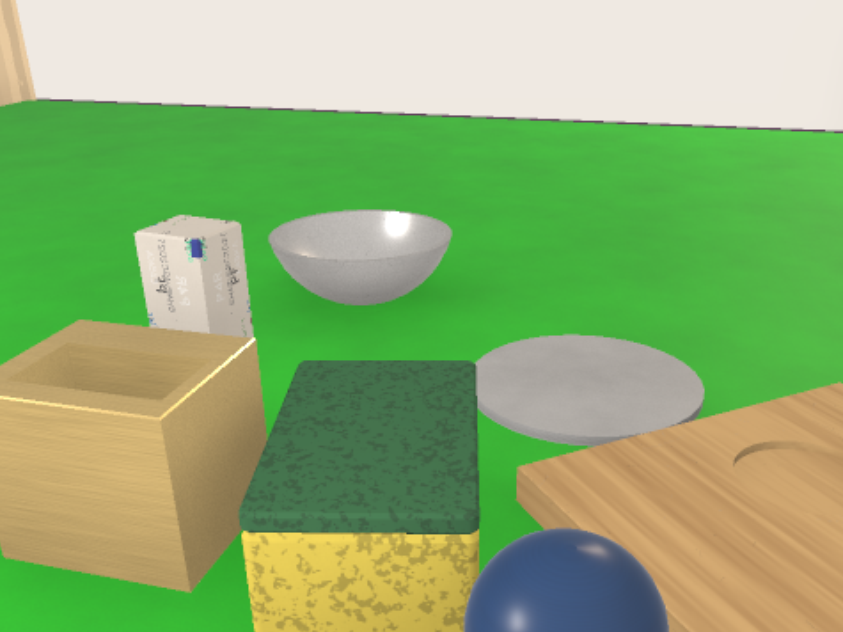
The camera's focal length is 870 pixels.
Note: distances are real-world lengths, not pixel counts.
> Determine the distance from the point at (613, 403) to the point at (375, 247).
approximately 201 mm
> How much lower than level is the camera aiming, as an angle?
approximately 22 deg
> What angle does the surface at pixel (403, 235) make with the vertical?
approximately 29 deg
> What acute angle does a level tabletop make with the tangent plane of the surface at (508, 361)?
approximately 0 deg
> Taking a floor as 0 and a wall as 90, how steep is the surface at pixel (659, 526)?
approximately 0 deg
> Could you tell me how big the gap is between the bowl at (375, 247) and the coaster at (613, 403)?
approximately 66 mm
